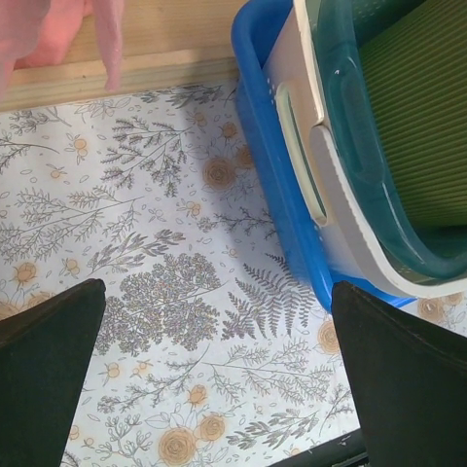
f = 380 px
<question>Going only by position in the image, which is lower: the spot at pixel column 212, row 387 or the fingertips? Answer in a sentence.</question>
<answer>In the image, the spot at pixel column 212, row 387 appears lower than the fingertips.</answer>
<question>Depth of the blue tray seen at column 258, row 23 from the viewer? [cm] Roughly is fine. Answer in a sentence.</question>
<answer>It's roughly 34cm from the lens.</answer>
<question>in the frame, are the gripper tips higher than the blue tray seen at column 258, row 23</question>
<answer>No.</answer>
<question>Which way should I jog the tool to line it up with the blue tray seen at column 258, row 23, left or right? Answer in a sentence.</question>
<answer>That's right.</answer>
